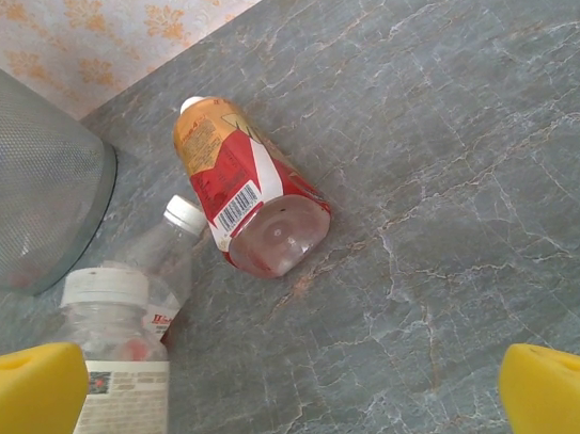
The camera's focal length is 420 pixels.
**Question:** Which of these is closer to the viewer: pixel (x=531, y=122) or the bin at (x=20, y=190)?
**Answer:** pixel (x=531, y=122)

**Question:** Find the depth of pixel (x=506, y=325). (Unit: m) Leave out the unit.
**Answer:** 0.196

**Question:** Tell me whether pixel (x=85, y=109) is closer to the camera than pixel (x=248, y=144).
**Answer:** No.

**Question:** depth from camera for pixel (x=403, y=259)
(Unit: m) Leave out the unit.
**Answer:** 0.239

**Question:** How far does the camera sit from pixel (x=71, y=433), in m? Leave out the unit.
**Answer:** 0.091

